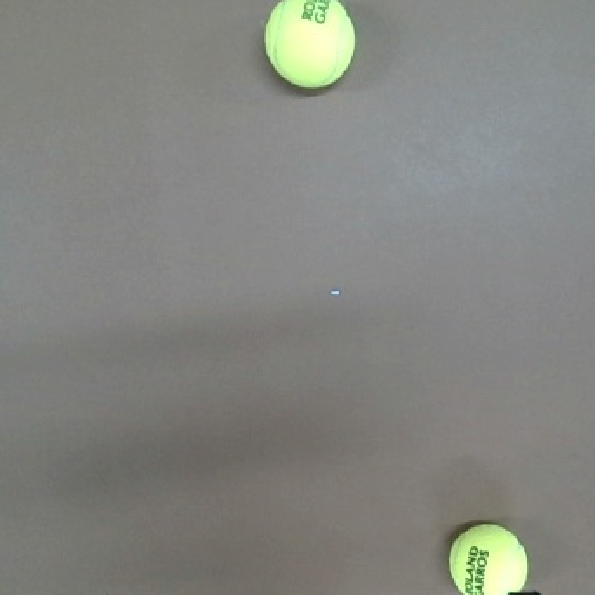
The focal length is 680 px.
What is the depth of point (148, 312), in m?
0.59
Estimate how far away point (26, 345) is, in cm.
59.8
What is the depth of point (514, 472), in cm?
62.0
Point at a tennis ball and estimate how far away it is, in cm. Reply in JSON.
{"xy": [308, 30], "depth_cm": 48.8}
